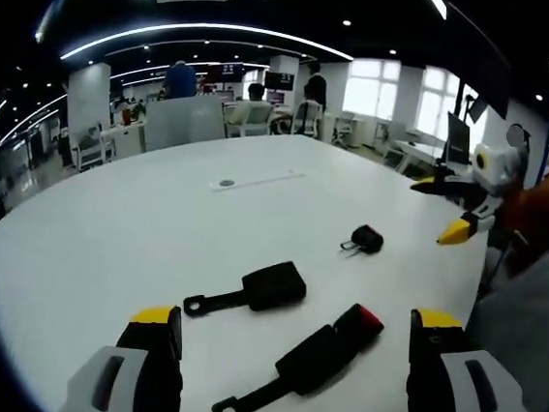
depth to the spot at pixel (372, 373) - 15 cm
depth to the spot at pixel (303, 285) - 24 cm
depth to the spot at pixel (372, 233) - 34 cm
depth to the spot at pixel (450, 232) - 18 cm
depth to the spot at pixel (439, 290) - 24 cm
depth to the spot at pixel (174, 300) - 23 cm
